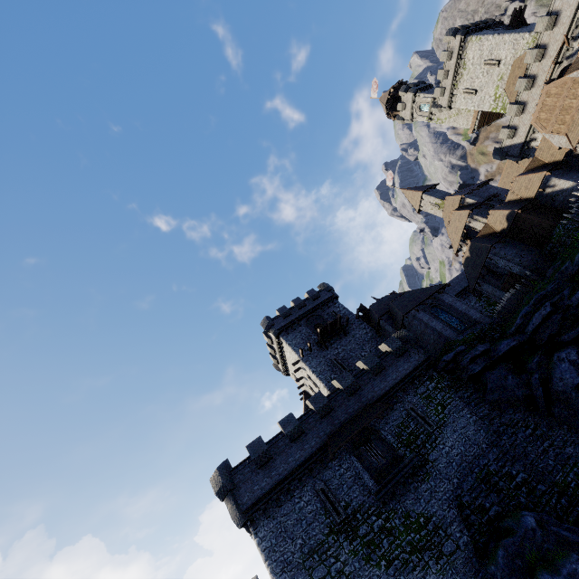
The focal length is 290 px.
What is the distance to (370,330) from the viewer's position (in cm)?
3644

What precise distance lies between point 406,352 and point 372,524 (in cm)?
1357

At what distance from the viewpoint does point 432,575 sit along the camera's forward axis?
1664 cm

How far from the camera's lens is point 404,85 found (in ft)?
196

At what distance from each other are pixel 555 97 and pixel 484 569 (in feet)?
122

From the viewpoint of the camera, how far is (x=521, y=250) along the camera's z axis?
30875mm

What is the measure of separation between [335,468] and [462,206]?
38495 millimetres

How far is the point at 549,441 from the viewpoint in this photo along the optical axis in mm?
20109

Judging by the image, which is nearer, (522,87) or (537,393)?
(537,393)

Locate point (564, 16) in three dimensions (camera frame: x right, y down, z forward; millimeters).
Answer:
(31476, -31269, 33188)

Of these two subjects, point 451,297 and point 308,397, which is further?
point 308,397

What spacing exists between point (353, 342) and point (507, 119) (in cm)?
8186

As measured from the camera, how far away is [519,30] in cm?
4150

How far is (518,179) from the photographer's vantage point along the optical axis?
32812 millimetres

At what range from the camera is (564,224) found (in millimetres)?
27438

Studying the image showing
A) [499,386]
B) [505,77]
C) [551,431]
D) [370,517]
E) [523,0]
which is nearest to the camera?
[370,517]

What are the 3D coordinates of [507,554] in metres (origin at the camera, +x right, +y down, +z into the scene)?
(11.48, 13.90, 15.21)

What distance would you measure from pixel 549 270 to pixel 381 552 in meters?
26.2

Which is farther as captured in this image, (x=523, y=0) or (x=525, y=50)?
(x=523, y=0)

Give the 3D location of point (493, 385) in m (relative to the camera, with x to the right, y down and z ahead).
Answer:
(16.37, 7.73, 23.23)

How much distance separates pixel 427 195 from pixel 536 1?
175 feet

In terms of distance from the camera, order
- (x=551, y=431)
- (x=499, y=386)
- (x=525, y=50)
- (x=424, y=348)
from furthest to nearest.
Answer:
1. (x=525, y=50)
2. (x=424, y=348)
3. (x=499, y=386)
4. (x=551, y=431)

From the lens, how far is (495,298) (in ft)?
123
